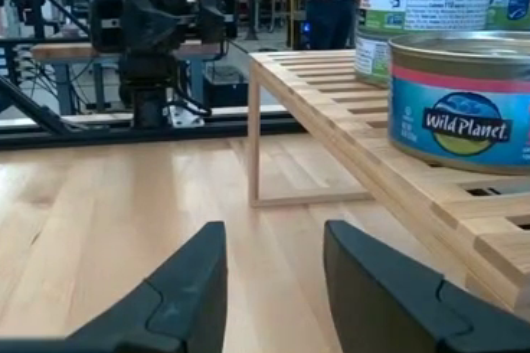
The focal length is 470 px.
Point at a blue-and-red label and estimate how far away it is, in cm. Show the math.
Location: (483, 121)
Opposite edges: (498, 166), (502, 81)
Size in pixels = sqrt((502 - 498)^2 + (166 - 81)^2) = 85 px
Actual size: about 3.1 cm
Distance = focal length * actual size / size in pixels = 470 * 3.1 / 85 = 17.1 cm
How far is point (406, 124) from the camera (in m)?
0.19
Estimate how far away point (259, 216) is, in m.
0.48
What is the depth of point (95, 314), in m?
0.34
